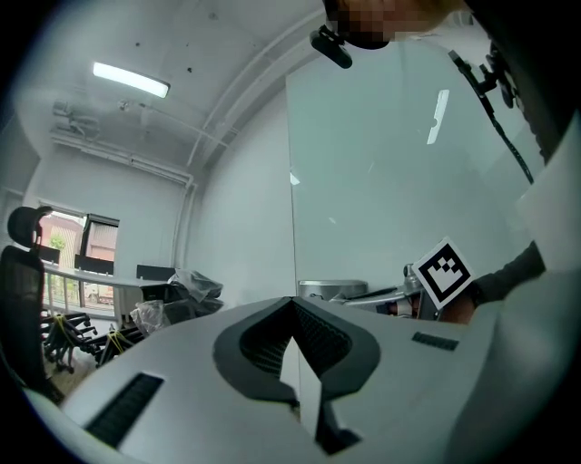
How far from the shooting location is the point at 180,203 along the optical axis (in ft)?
8.185

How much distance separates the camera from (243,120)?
2.044 meters

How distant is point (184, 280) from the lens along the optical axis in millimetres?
928

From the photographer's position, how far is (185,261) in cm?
236.5

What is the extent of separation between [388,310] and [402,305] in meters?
0.021

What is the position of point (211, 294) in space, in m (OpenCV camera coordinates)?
(-0.706, 0.553, 1.056)

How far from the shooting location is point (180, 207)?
97.42 inches

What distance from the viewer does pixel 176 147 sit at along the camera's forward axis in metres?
2.303

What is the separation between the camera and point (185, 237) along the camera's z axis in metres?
2.454

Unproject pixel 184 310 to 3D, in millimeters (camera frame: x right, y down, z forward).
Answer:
(-914, 673, 902)

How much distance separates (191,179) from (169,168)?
52.9 cm

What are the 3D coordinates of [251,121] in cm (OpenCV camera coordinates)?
(-67.7, -188.4, 192.0)

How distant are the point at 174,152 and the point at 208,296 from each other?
3306 millimetres

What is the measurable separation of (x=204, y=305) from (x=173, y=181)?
2.921 metres

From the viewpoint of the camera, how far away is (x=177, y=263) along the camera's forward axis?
2265 mm

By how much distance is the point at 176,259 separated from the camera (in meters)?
2.265

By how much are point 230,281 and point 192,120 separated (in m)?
3.037
